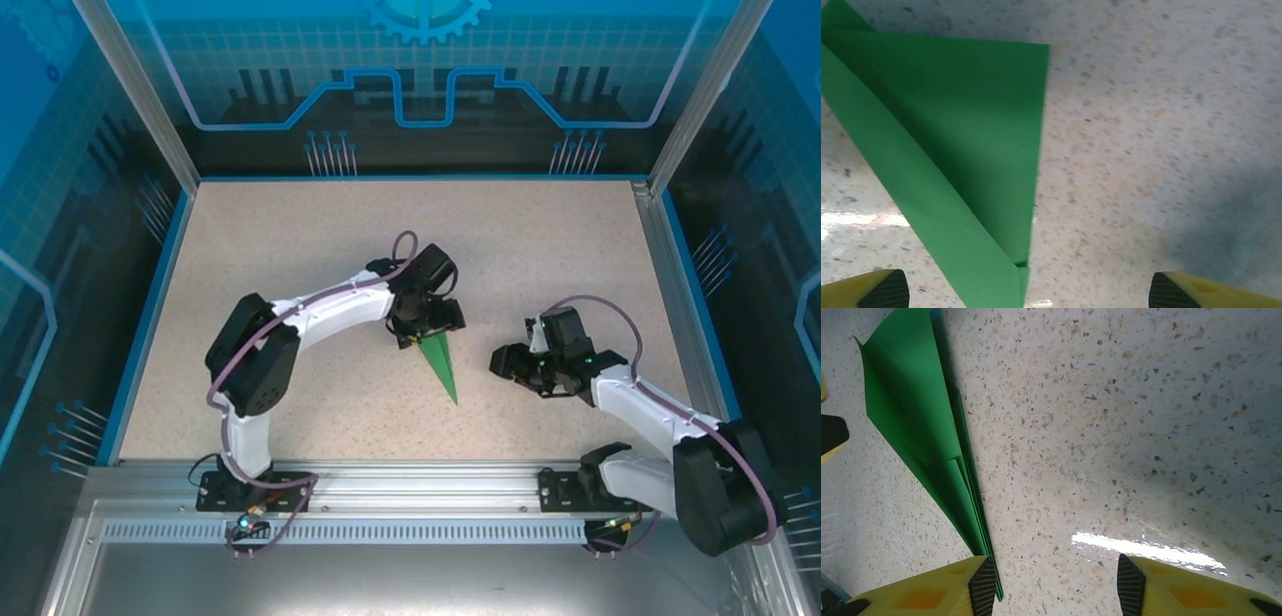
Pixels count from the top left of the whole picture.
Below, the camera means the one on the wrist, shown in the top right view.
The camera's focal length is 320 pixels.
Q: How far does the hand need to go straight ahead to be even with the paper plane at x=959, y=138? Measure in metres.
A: 0.053 m
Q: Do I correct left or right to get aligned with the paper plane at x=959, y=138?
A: left
